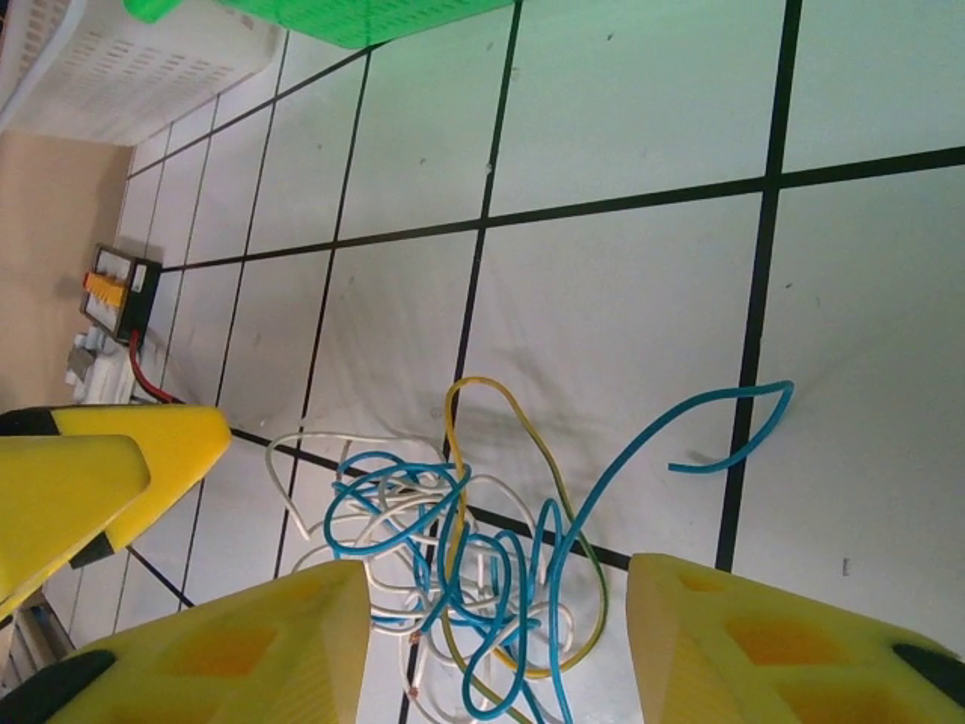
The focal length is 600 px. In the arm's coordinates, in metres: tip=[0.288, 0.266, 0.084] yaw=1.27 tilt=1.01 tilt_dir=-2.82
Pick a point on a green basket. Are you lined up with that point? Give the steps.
Green basket: at (350, 23)
Going straight down, the gripper lands at: (698, 571)
Offset right in the image ≈ -0.106 m
Offset up in the image ≈ 0.218 m
Image right, in the arm's axes = (cos(yaw), sin(yaw)) = (cos(1.27), sin(1.27)) = (0.296, 0.955)
Image up, in the arm's axes = (-sin(yaw), cos(yaw)) = (-0.955, 0.296)
Move = offset right × image right + offset up × image up = -0.106 × (0.296, 0.955) + 0.218 × (-0.955, 0.296) = (-0.240, -0.037) m
Goal = tip + move = (0.288, 0.266) + (-0.240, -0.037) = (0.048, 0.229) m
Distance to move = √((-0.240)² + (-0.037)²) = 0.243 m
Lined up (within 0.02 m)? 0.243 ≥ 0.02, so no
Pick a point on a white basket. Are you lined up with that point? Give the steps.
White basket: at (88, 74)
Going straight down, the gripper lands at: (698, 571)
Offset right in the image ≈ -0.297 m
Offset up in the image ≈ 0.279 m
Image right, in the arm's axes = (cos(yaw), sin(yaw)) = (cos(1.27), sin(1.27)) = (0.296, 0.955)
Image up, in the arm's axes = (-sin(yaw), cos(yaw)) = (-0.955, 0.296)
Move = offset right × image right + offset up × image up = -0.297 × (0.296, 0.955) + 0.279 × (-0.955, 0.296) = (-0.354, -0.201) m
Goal = tip + move = (0.288, 0.266) + (-0.354, -0.201) = (-0.066, 0.065) m
Distance to move = √((-0.354)² + (-0.201)²) = 0.407 m
Lined up (within 0.02 m)? 0.407 ≥ 0.02, so no
